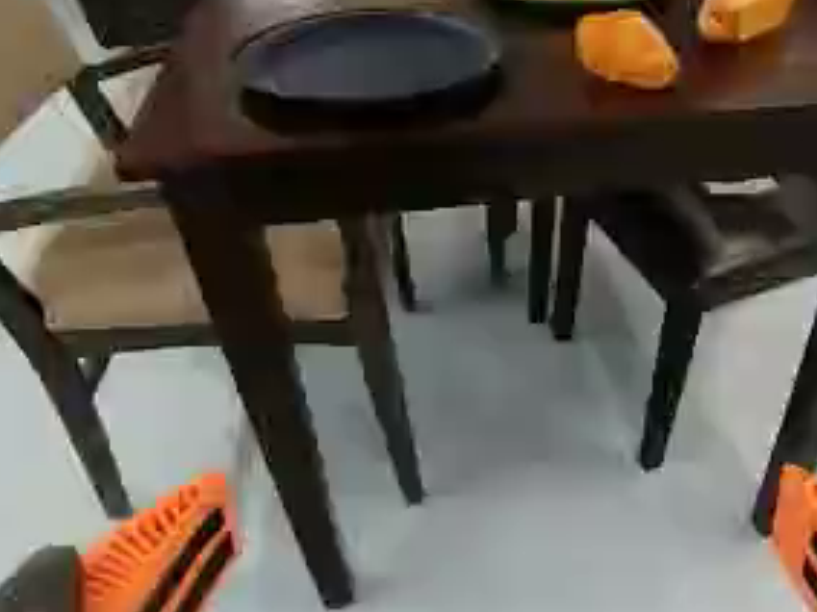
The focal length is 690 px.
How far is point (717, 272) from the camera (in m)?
0.94
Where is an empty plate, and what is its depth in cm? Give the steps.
Location: (368, 59)
Endpoints: (238, 75), (500, 62)
Apparent size = sqrt((500 - 238)^2 + (75 - 62)^2) = 262 px
Real size ≈ 23.2 cm
Depth = focal length * real size / apparent size = 690 * 23.2 / 262 = 61.1 cm
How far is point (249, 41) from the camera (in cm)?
66.8
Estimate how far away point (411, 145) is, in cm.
55.2
